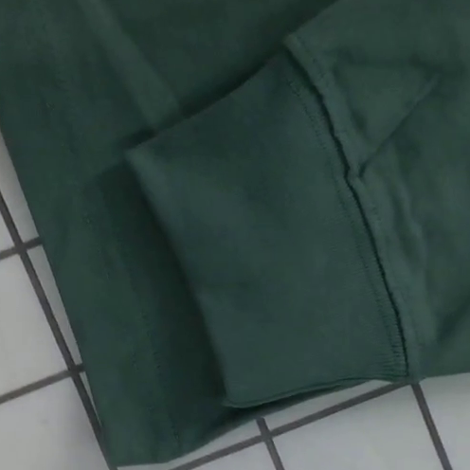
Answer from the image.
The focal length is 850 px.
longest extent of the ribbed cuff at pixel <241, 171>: 9 centimeters
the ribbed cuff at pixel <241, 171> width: 6 centimeters
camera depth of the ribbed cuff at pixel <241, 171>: 26 centimeters
